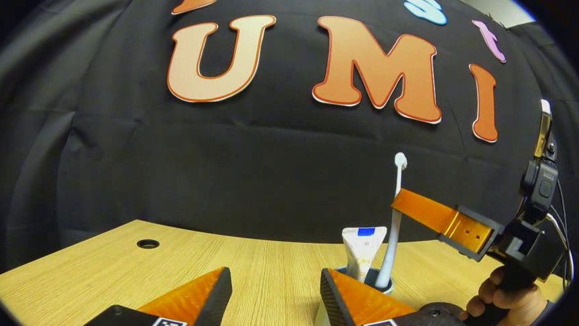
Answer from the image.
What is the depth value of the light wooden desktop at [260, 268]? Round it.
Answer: 43 cm
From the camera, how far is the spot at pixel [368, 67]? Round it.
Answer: 58 cm
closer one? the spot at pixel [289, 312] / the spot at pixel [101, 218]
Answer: the spot at pixel [289, 312]
